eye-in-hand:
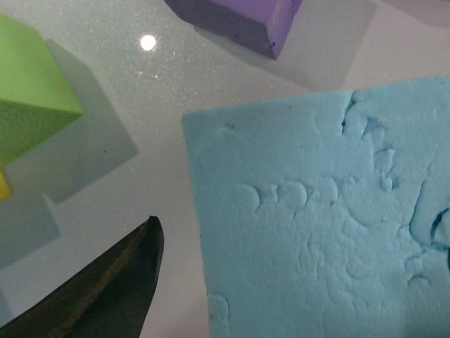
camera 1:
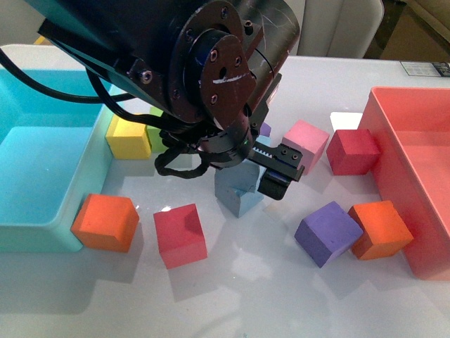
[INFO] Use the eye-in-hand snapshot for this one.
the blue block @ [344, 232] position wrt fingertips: right: 0.7 centimetres, up: 1.7 centimetres, back: 1.9 centimetres
